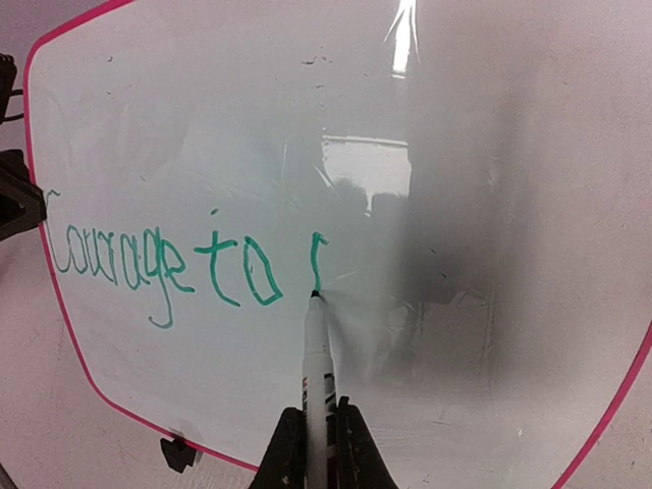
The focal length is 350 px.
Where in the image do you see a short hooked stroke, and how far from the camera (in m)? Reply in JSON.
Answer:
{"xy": [317, 260], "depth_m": 0.133}

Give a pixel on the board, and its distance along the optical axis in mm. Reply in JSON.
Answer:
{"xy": [479, 153], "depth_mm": 102}

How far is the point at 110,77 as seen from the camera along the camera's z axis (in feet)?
0.44

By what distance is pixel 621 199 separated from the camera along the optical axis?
3.53 inches

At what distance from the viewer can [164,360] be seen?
187mm

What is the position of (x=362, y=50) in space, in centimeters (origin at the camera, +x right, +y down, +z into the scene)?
(1.4, -6.4, 10.2)

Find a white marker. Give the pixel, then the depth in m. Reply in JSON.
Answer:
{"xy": [318, 377], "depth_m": 0.098}

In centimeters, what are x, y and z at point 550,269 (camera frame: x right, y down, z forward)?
(8.2, 0.8, 10.7)

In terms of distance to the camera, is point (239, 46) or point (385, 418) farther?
point (385, 418)

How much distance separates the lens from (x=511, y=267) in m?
0.11

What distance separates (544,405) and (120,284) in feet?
0.74

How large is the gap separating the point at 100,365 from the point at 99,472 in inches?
4.97

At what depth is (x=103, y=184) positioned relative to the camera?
15.6 centimetres

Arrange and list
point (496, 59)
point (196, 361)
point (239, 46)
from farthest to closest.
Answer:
point (196, 361), point (239, 46), point (496, 59)

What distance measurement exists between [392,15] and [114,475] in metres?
0.37

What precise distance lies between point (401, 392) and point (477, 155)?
0.338ft

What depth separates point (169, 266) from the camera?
159 mm

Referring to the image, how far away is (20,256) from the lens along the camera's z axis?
419 mm

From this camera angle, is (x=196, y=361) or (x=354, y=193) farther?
(x=196, y=361)

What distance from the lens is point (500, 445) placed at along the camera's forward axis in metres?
0.14
